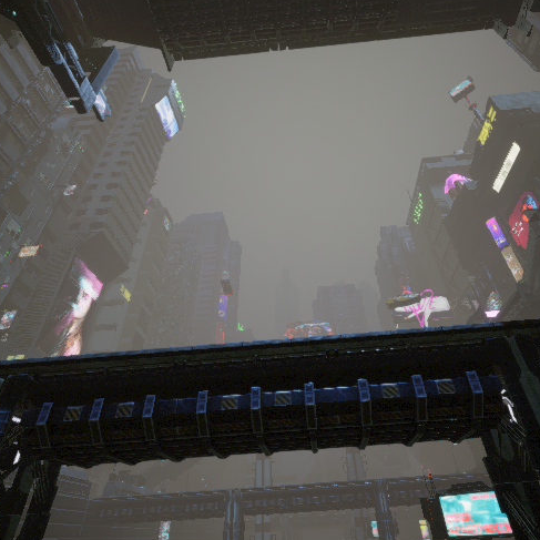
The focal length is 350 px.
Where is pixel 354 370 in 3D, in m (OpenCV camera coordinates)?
(2.17, 2.55, 8.92)

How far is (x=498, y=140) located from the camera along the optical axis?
47.3 m

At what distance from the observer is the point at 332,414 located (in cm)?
899

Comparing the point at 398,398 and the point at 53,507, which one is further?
the point at 53,507

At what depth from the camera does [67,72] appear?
1620 cm

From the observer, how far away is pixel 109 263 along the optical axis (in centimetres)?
5809

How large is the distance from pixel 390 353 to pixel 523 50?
48.9 meters

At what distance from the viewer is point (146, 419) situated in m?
9.02

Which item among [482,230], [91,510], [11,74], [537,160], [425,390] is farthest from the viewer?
[482,230]

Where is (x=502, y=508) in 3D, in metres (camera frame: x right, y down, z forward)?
(6.12, 6.23, 9.03)

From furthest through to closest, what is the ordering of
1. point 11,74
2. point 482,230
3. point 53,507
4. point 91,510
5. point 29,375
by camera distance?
point 482,230 → point 11,74 → point 91,510 → point 53,507 → point 29,375

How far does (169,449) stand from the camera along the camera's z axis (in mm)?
9678

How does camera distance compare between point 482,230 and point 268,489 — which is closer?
point 268,489

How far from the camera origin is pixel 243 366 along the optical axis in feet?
30.4

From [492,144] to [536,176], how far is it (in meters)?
10.9

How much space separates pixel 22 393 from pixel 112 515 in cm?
3272

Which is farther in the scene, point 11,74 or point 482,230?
point 482,230

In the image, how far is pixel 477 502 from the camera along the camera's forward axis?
13.6 meters

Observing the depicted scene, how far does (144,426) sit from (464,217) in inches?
2538

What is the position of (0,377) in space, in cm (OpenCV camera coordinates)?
(-752, 301, 1063)

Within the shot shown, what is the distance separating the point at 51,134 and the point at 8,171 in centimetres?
1229

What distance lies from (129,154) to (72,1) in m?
47.5

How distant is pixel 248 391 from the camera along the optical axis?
9.49 meters
